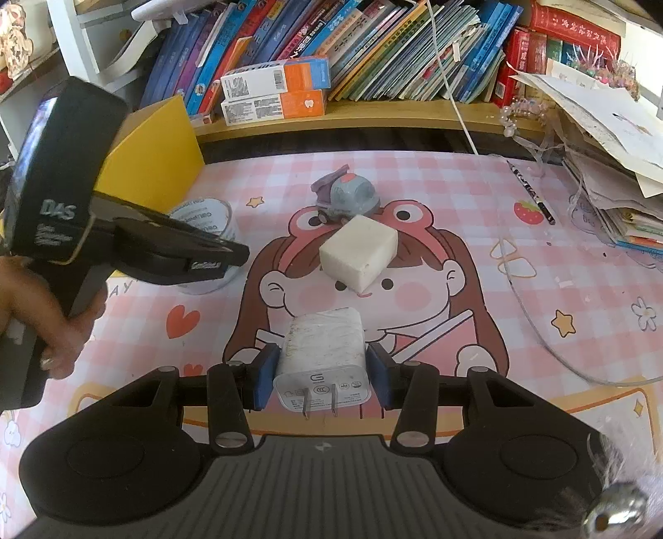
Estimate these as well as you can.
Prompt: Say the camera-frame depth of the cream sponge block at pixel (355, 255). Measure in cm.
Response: 23.2cm

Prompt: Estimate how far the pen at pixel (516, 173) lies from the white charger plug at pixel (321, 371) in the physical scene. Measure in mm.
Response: 367mm

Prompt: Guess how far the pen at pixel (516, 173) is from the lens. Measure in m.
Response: 0.325m

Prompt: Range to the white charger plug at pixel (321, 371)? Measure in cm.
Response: 12.0cm

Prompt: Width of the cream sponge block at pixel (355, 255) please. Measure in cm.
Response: 6.0cm

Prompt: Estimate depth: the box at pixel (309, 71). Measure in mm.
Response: 338mm

